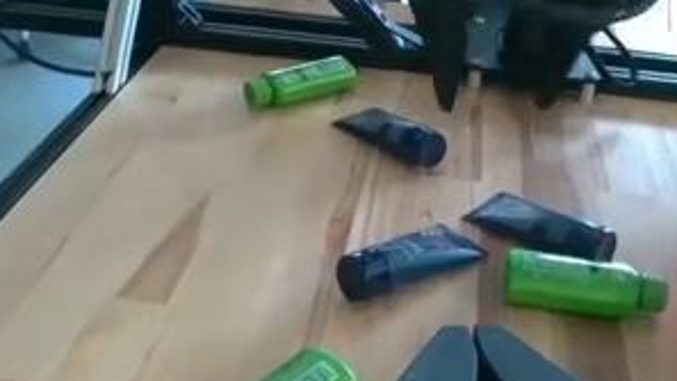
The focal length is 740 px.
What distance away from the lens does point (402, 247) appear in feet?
1.489

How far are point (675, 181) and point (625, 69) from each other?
0.169 meters

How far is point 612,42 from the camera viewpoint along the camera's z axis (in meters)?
0.718

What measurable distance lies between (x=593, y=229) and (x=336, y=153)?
0.209 meters

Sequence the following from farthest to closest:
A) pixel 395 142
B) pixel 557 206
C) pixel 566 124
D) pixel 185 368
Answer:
pixel 566 124 → pixel 395 142 → pixel 557 206 → pixel 185 368

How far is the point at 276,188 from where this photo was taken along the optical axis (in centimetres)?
54.1

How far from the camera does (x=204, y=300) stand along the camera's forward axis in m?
0.442

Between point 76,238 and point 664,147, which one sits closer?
point 76,238

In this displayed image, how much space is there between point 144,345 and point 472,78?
0.414 metres

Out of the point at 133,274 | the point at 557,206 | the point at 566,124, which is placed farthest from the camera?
the point at 566,124

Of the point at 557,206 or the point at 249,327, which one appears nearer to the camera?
the point at 249,327

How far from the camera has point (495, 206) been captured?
0.512m

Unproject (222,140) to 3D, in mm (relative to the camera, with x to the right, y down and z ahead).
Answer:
(-89, -39, 597)

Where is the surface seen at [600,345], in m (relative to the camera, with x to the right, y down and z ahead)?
(0.153, 0.090, 0.415)

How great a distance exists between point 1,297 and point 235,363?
0.482 feet

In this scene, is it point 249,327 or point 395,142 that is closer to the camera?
point 249,327

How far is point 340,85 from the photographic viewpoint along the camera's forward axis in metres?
0.663

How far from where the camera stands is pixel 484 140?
2.002 feet

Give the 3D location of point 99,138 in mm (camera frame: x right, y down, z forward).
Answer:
(-183, -40, 593)

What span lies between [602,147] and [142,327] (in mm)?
396

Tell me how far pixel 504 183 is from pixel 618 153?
0.116 m

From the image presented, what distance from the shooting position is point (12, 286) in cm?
44.8

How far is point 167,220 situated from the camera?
1.659 feet
